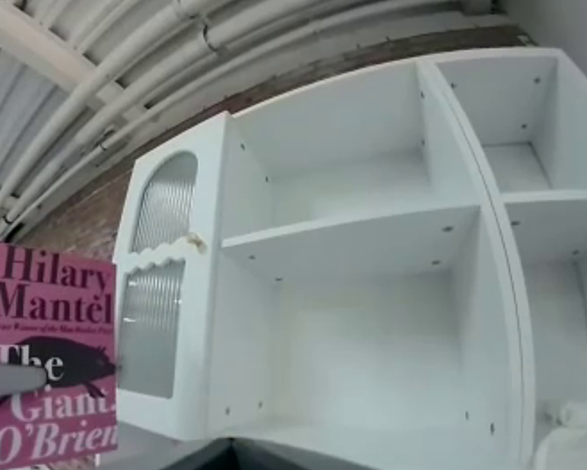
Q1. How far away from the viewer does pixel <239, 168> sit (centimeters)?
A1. 58.2 centimeters

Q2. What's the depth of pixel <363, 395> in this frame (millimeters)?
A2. 464 millimeters

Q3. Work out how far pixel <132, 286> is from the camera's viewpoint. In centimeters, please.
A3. 47.9 centimeters

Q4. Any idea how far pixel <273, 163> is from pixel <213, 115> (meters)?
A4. 0.692 meters

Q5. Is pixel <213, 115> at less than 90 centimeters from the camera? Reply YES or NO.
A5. NO

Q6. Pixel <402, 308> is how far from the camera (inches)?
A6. 20.5 inches

